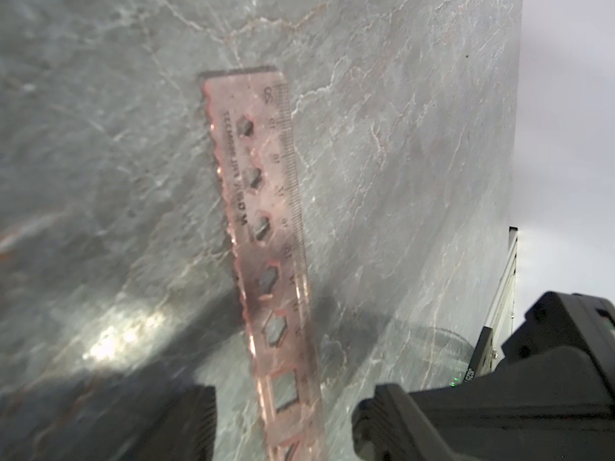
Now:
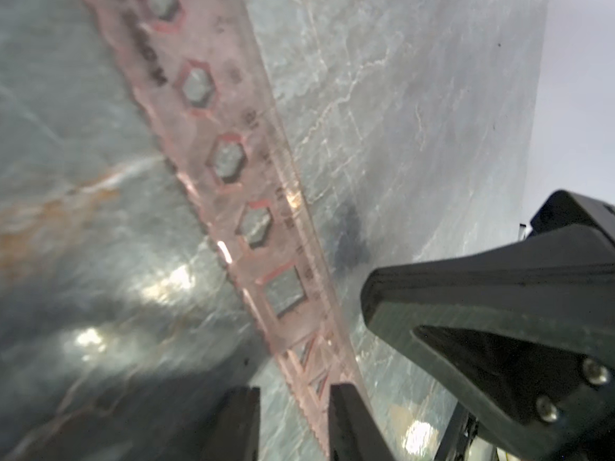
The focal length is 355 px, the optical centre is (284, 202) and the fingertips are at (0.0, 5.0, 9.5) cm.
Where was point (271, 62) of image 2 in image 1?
[191, 104]
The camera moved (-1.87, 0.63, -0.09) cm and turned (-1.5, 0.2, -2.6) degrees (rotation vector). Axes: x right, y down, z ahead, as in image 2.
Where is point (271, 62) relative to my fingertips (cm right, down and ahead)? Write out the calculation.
In image 1: (191, 104)
Lens distortion: small
With the camera's turn undone = (191, 104) rotated by (1.5, -0.2, 2.6) degrees = (194, 90)
Parallax in x = 194 - 271 = -77 px
Pixels from centre = 194 - 284 = -90 px
Depth = (focal length * move right - pixels from centre * move ahead) / parallax = (355 * (-1.87) - (-90) * (-0.09)) / (-77) = (-663.85 - 8.1) / (-77) = -671.95 / (-77) = 8.7 cm
Right of the camera ~ -0.3 cm
Down from the camera ~ -3.2 cm
Offset = (right, down, depth) - fingertips = (-0.3, -3.2, 8.7) - (0.0, 5.0, 9.5) = (-0.3, -8.2, -0.8) cm
Is that point where the fingertips would close? no
